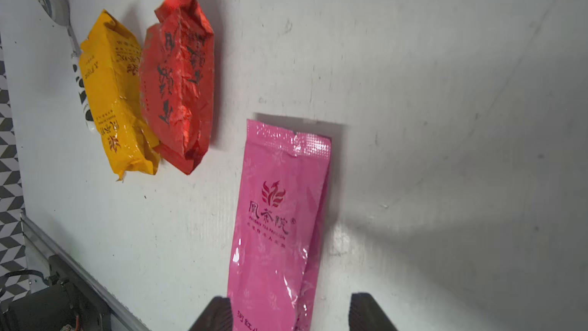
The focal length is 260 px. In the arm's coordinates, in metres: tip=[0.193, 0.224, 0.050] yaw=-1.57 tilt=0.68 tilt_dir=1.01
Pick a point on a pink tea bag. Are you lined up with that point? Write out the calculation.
Pink tea bag: pixel (276, 237)
Where the gripper would land if lowered straight down: (312, 258)
Error right in the image ≈ -0.018 m
Error up in the image ≈ 0.006 m
Image right, in the arm's axes = (cos(yaw), sin(yaw)) = (cos(-1.57), sin(-1.57)) = (0.001, -1.000)
Image up, in the arm's axes = (-sin(yaw), cos(yaw)) = (1.000, 0.001)
Move = error right × image right + error up × image up = -0.018 × (0.001, -1.000) + 0.006 × (1.000, 0.001) = (0.006, 0.018) m
Target = tip + move = (0.193, 0.224) + (0.006, 0.018) = (0.199, 0.242) m
Length of the move = √(0.006² + 0.018²) = 0.019 m
Lined up (within 0.02 m)? 0.019 < 0.02, so yes
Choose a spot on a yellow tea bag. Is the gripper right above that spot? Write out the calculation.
Yellow tea bag: pixel (111, 48)
Where the gripper would land if lowered straight down: (312, 258)
Error right in the image ≈ -0.146 m
Error up in the image ≈ 0.106 m
Image right, in the arm's axes = (cos(yaw), sin(yaw)) = (cos(-1.57), sin(-1.57)) = (0.001, -1.000)
Image up, in the arm's axes = (-sin(yaw), cos(yaw)) = (1.000, 0.001)
Move = error right × image right + error up × image up = -0.146 × (0.001, -1.000) + 0.106 × (1.000, 0.001) = (0.106, 0.146) m
Target = tip + move = (0.193, 0.224) + (0.106, 0.146) = (0.299, 0.370) m
Length of the move = √(0.106² + 0.146²) = 0.180 m
Lined up (within 0.02 m)? 0.180 ≥ 0.02, so no
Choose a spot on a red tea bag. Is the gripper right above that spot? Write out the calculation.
Red tea bag: pixel (177, 58)
Where the gripper would land if lowered straight down: (312, 258)
Error right in the image ≈ -0.071 m
Error up in the image ≈ 0.091 m
Image right, in the arm's axes = (cos(yaw), sin(yaw)) = (cos(-1.57), sin(-1.57)) = (0.001, -1.000)
Image up, in the arm's axes = (-sin(yaw), cos(yaw)) = (1.000, 0.001)
Move = error right × image right + error up × image up = -0.071 × (0.001, -1.000) + 0.091 × (1.000, 0.001) = (0.091, 0.071) m
Target = tip + move = (0.193, 0.224) + (0.091, 0.071) = (0.284, 0.295) m
Length of the move = √(0.091² + 0.071²) = 0.115 m
Lined up (within 0.02 m)? 0.115 ≥ 0.02, so no
